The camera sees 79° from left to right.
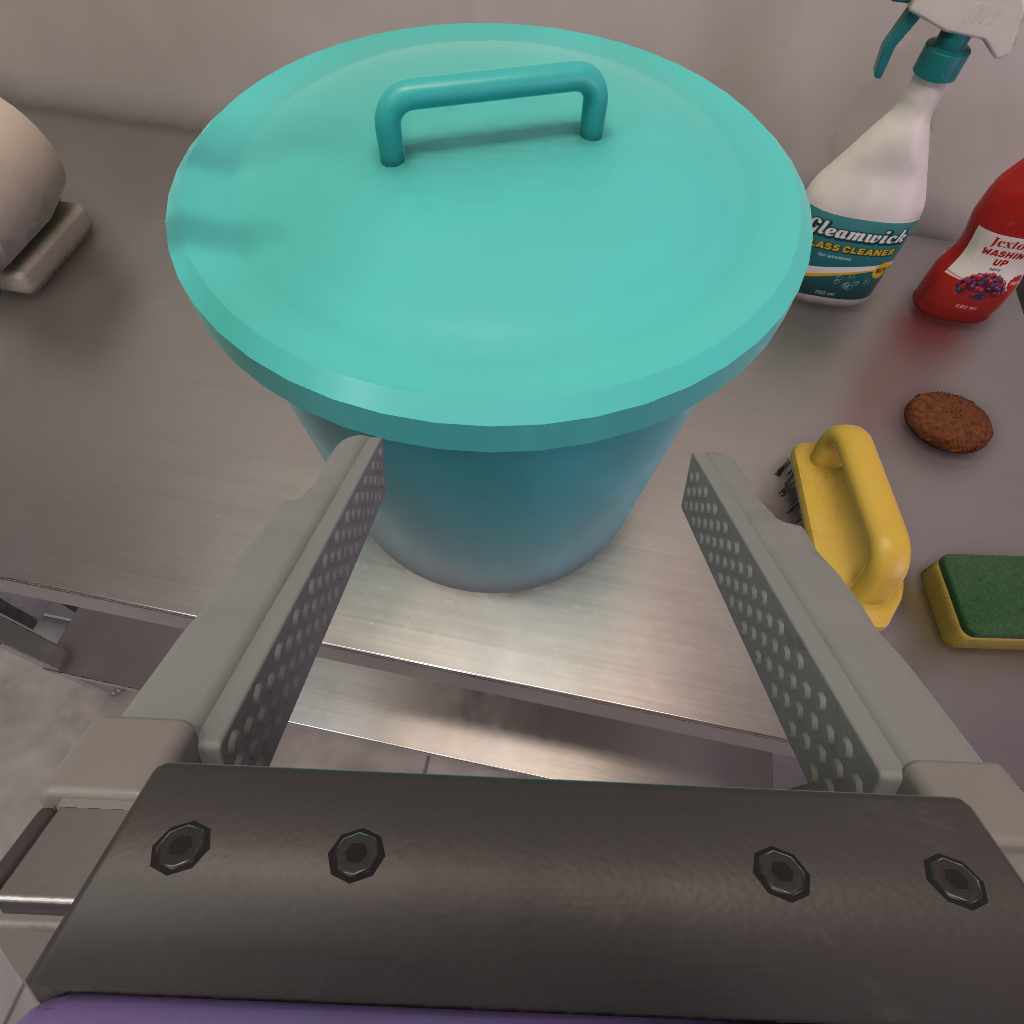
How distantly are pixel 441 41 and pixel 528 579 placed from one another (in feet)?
1.146

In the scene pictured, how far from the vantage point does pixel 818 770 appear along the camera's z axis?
92 millimetres

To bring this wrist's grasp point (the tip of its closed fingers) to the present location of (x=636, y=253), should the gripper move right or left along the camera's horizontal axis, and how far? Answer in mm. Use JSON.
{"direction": "right", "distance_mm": 48}

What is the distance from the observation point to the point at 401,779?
2.39 inches

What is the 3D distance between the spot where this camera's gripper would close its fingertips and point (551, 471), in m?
0.138

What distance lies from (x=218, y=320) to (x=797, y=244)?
10.22 inches

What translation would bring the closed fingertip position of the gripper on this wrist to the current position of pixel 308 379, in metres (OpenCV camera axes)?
(-0.086, -0.041, 0.076)

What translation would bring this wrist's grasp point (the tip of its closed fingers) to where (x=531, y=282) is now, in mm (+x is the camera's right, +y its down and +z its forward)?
(2, -86, 93)

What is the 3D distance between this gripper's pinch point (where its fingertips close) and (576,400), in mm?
81

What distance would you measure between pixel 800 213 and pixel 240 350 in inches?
10.46

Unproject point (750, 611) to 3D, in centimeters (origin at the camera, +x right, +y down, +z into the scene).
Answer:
(4.6, 1.9, 11.9)

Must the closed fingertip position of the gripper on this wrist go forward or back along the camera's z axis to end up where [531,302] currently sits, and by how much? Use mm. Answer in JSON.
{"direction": "forward", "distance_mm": 89}

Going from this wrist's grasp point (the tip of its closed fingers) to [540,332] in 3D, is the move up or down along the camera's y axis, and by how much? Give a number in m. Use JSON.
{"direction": "up", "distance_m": 0.062}

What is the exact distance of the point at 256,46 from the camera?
2.251 feet

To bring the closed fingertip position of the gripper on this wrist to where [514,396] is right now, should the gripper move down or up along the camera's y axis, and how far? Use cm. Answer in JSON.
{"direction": "up", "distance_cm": 3.4}

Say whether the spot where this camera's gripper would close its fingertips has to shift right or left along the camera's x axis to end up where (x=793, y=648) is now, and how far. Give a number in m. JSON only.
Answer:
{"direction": "right", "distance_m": 0.040}

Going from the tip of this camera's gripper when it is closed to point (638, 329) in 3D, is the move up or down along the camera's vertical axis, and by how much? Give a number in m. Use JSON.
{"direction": "up", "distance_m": 0.065}

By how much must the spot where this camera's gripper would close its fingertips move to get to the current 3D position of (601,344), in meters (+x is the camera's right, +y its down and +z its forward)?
(0.030, -0.058, 0.087)

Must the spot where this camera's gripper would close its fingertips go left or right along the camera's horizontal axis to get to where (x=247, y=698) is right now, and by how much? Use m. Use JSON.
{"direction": "left", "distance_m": 0.042}

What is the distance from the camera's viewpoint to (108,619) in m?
1.144
